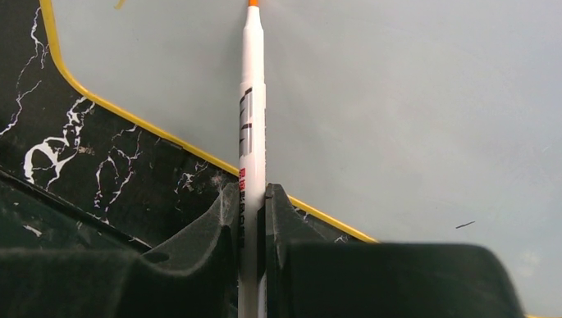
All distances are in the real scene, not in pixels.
The distance of the spot at pixel [323, 260] from the spot at pixel [216, 57] is about one hundred forty-three millimetres.
Looking through the camera, the spot at pixel [216, 57] is about one hundred sixty-one millimetres away.
The spot at pixel [532, 164] and the spot at pixel [295, 25] are one hundred fifteen millimetres apart.
Between the spot at pixel [137, 161] and the spot at pixel [295, 25], the greater distance from the camera belongs to the spot at pixel [137, 161].
From where the picture was taken, the spot at pixel [378, 170] is about one hundred eighty-two millimetres away.
